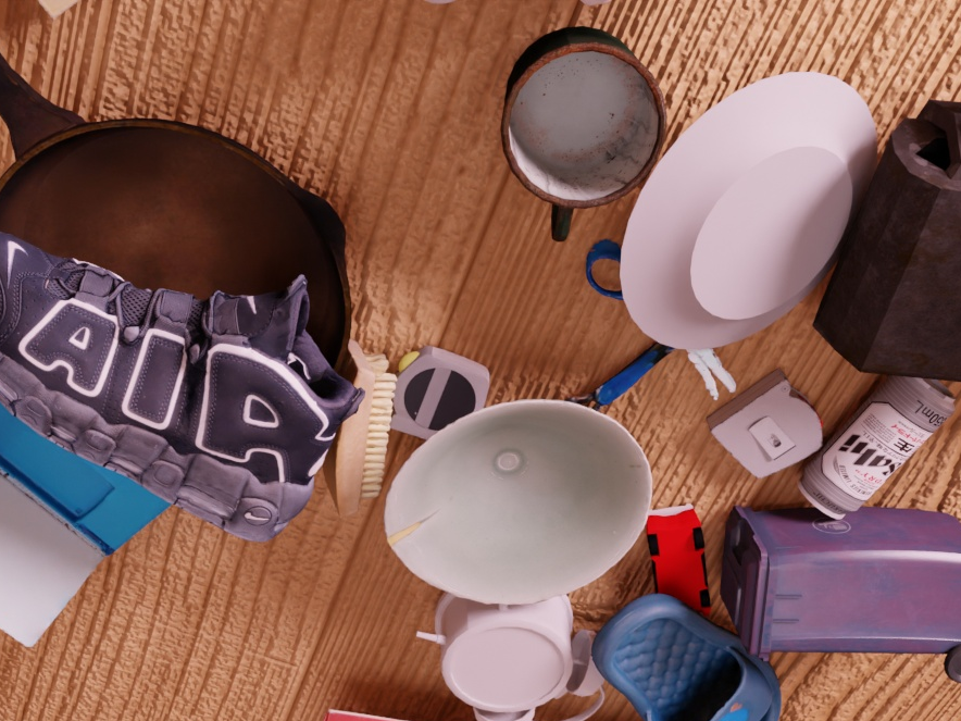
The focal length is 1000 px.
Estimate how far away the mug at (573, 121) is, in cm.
55.5
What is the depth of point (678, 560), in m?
0.711
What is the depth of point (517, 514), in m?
0.636
